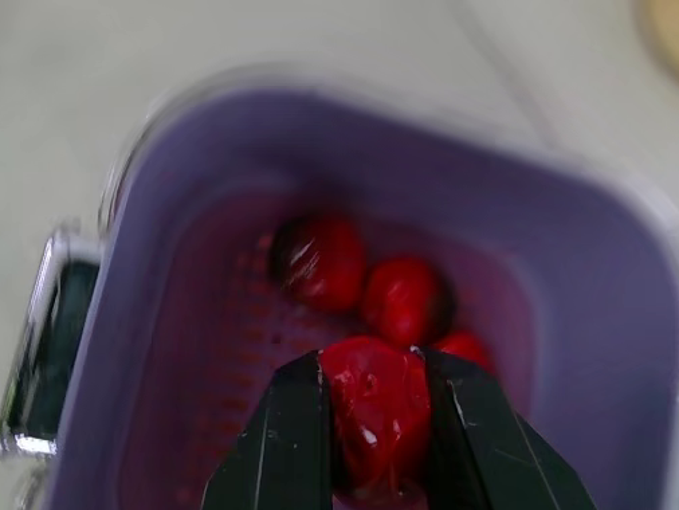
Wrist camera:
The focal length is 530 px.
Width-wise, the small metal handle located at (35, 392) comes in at 0.4 in.
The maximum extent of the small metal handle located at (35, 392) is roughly 1.8 in.
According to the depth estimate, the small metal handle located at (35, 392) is 4.1 in from the camera.
